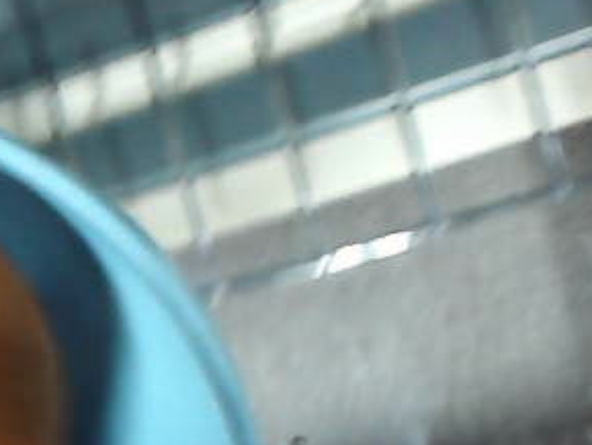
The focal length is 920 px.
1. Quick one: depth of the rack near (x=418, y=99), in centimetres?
Around 24.6 centimetres.
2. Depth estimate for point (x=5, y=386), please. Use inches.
Roughly 5.4 inches.
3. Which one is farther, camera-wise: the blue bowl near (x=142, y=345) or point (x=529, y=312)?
That would be point (x=529, y=312).
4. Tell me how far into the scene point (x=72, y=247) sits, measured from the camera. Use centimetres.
Depth: 14.2 centimetres.
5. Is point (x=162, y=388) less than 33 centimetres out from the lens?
Yes
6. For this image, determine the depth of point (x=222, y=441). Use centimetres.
It's roughly 13.4 centimetres from the lens.
